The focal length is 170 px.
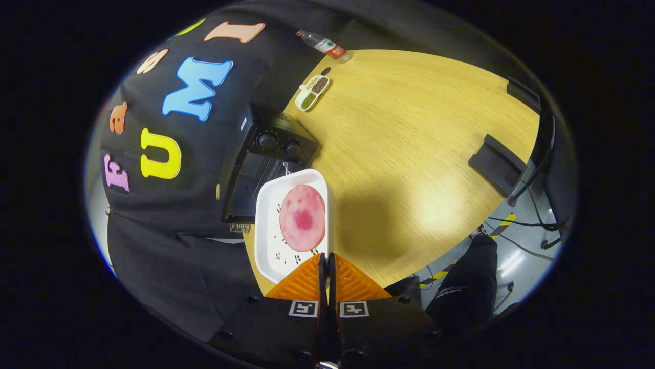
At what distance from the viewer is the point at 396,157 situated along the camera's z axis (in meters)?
0.251

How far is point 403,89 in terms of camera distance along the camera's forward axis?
0.258 m

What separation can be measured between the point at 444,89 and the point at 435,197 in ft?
0.725

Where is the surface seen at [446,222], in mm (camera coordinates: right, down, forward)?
(143, 51, 165)

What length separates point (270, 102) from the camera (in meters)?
0.628

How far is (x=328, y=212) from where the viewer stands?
0.491 ft

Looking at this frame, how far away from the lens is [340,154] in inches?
14.43

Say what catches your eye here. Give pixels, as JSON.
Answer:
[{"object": "tray", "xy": [268, 225]}]

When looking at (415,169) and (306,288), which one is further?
(415,169)

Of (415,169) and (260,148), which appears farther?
(260,148)

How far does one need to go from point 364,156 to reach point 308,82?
1.585 feet

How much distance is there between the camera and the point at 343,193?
1.089ft

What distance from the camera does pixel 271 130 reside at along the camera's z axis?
0.296 meters

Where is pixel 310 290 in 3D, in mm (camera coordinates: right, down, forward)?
(-13, 73, 82)

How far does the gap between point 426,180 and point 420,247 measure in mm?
105

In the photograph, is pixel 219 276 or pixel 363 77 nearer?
pixel 363 77

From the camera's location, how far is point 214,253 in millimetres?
712

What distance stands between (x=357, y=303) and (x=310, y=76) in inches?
33.13
